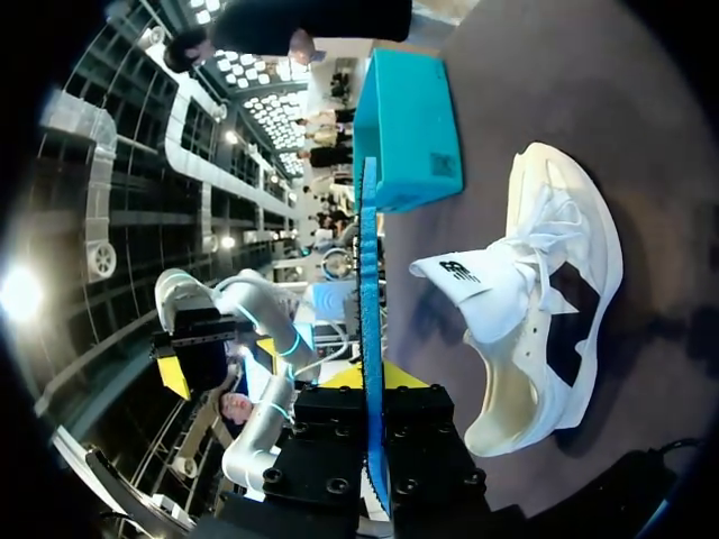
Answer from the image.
Guess how far the shoe @ [545, 338] is from the lens. In centimeters, please.
Answer: ~13 centimetres
Checking: how far is the point at [493, 311] from my camera right now, in centimeters?
Answer: ~12 centimetres
Please report the distance between the lens and the point at [281, 236]. In centimeters, please.
Answer: ~758 centimetres
Along the viewing direction, how far away is the point at [279, 157], in centimeters?
Answer: ~713 centimetres
